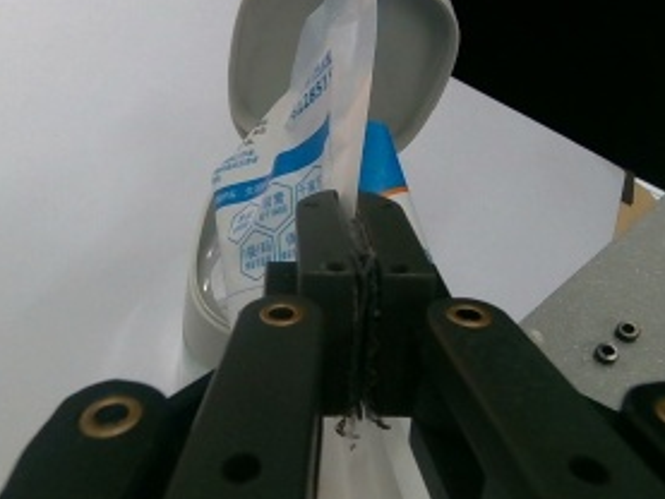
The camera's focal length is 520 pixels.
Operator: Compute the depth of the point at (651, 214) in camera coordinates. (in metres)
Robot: 0.125 metres, roughly.
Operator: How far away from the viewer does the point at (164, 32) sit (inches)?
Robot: I'd say 15.7 inches.
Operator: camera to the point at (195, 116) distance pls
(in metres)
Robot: It's about 0.356 metres away.
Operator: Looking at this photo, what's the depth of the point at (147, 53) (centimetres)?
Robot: 37.9 centimetres or so.
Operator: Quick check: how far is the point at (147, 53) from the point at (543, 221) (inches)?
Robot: About 12.5 inches apart.
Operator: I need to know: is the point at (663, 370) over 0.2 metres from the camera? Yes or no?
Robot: No.
